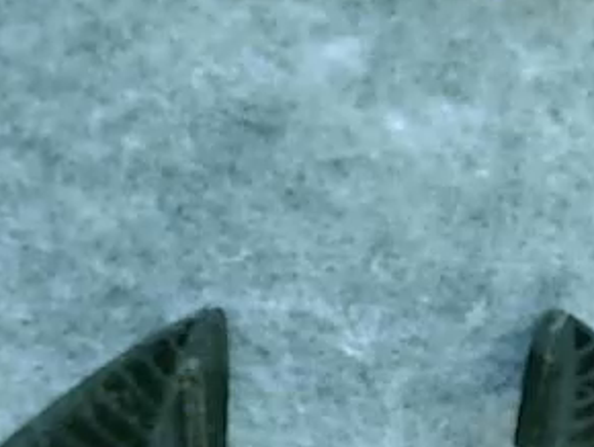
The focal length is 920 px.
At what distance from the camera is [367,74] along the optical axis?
13.2 cm

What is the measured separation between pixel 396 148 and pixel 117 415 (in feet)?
0.18

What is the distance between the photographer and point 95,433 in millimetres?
102

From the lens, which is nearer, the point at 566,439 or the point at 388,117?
the point at 566,439

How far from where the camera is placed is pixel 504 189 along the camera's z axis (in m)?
0.14

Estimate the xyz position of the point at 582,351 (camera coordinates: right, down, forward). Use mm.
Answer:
(36, 16, 116)

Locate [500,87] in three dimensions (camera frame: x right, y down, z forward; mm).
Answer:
(29, -20, 132)

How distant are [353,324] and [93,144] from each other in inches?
1.83

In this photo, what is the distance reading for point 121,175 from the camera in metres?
0.13

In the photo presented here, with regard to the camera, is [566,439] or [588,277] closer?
[566,439]

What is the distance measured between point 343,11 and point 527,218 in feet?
0.14

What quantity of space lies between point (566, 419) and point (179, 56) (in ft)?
0.23

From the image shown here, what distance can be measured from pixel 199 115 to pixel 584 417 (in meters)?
0.07

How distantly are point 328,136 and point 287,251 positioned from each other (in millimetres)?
18

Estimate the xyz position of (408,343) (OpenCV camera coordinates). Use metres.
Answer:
(0.017, 0.018, 0.140)

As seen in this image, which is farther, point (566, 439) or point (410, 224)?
point (410, 224)

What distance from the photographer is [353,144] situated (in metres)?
0.13

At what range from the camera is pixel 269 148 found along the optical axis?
13.4cm

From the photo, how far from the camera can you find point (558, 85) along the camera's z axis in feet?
0.43

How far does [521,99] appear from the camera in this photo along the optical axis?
13.3 cm

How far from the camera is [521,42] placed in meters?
0.13
